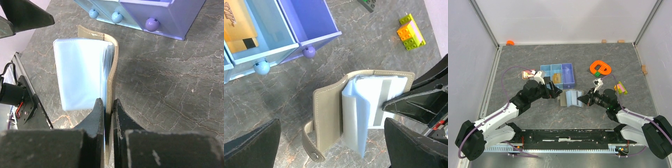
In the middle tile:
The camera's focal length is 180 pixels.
[INFO] the tan-orange block at <236, 23> side relative to gripper (left/right): left
[INFO] the taupe cover at <327, 120> fingertip range (inches): 2.4
[INFO] axial distance tip to the tan-orange block at <236, 23> (inches): 6.0
